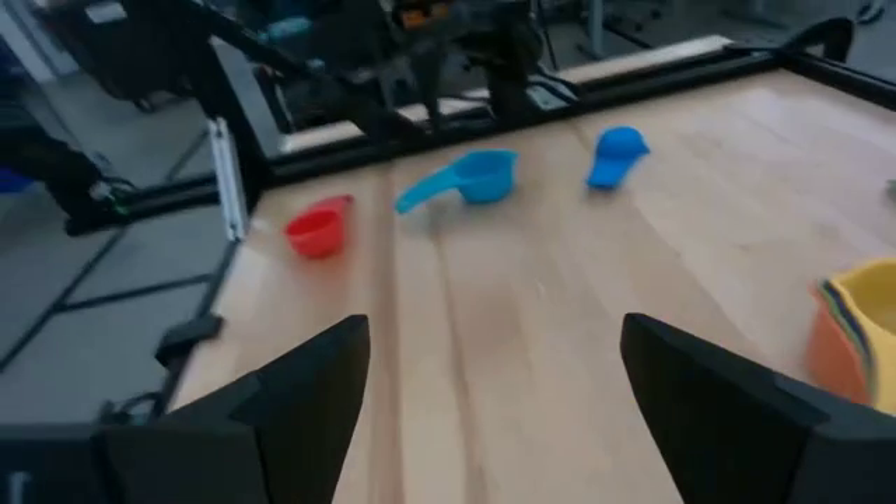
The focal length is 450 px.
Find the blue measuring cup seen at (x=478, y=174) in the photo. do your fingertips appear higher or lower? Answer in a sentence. In the photo, the fingertips appear lower than the blue measuring cup seen at (x=478, y=174).
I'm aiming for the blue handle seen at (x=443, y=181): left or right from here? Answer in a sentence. The side of the gripper that the blue handle seen at (x=443, y=181) is on is the left.
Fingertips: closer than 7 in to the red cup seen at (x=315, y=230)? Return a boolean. false
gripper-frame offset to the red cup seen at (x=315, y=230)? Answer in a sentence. Measured from the fingertips in the end effector's frame, the red cup seen at (x=315, y=230) lies 15.2 cm left, 8.7 cm down and 35.6 cm forward.
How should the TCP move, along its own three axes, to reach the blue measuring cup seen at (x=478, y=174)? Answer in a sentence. Using the gripper's own axes, the move from the fingertips to the blue measuring cup seen at (x=478, y=174) is 1.9 cm right, 3.6 cm down and 39.4 cm forward.
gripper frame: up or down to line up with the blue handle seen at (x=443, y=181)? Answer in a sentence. To aim directly at the blue handle seen at (x=443, y=181), the end effector must shift, in its own frame, down.
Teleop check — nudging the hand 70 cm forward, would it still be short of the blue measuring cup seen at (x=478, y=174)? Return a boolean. false
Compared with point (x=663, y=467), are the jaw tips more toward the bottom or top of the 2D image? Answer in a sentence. The jaw tips are closer to the top edge than point (x=663, y=467).
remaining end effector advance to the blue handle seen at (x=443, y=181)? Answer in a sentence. The approach depth from the fingertips to the blue handle seen at (x=443, y=181) is about 37.5 cm.
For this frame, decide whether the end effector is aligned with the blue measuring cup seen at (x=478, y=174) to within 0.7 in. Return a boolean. false
